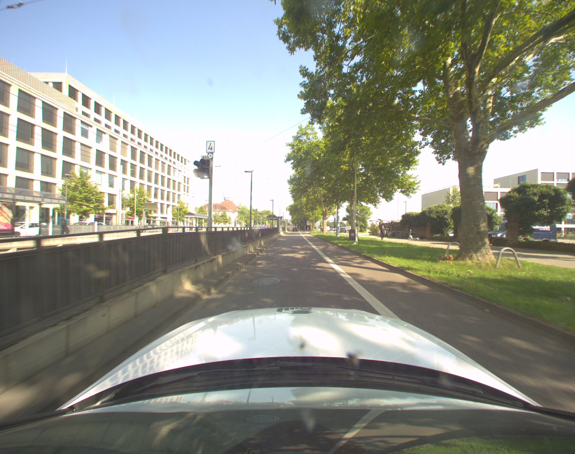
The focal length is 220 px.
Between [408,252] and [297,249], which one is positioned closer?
[408,252]

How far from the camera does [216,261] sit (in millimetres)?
6911

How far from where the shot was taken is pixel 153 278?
3.98 m

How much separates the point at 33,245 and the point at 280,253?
12610mm

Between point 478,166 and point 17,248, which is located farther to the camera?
point 17,248

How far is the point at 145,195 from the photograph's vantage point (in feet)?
138

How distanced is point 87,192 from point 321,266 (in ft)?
118

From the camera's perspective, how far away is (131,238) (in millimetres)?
17698

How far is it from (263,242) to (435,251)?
11.8 m

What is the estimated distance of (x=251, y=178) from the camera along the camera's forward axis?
14.2 meters

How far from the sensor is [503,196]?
15.8 metres

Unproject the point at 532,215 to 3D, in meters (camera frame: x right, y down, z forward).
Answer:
(15.98, -0.66, 14.27)

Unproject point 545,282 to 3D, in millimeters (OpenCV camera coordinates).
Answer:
(6232, 1384, 5275)

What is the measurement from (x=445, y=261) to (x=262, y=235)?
1323 cm

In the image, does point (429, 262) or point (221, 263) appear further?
point (429, 262)

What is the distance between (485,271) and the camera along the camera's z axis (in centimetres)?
644

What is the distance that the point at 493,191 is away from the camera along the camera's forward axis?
64853mm

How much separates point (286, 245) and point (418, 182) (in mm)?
14587

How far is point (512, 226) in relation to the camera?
15.3 meters

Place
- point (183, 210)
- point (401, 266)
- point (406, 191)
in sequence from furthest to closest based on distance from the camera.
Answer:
1. point (183, 210)
2. point (406, 191)
3. point (401, 266)

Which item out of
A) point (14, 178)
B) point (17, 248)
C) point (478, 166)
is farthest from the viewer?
point (14, 178)

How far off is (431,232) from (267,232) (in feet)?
60.3

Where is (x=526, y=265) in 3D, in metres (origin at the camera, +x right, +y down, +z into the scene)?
(8.15, 1.35, 7.48)
